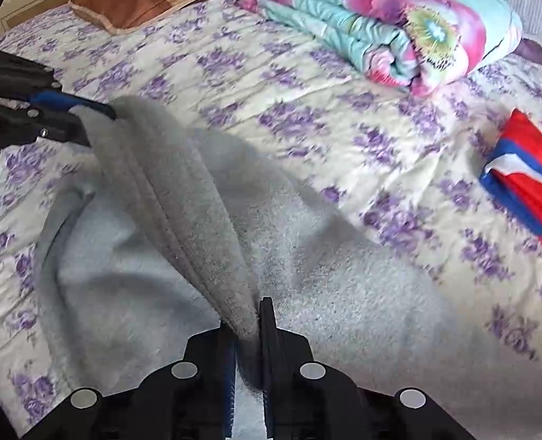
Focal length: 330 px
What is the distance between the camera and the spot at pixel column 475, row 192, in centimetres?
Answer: ~30.9 cm.
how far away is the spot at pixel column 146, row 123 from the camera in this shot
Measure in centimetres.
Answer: ~16.3 cm.
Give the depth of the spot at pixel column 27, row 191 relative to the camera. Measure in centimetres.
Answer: ~27.8 cm.
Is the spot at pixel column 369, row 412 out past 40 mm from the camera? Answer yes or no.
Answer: Yes.
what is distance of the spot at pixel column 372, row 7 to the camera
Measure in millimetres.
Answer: ~346 mm.
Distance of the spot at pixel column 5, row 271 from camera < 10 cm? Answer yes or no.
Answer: No.
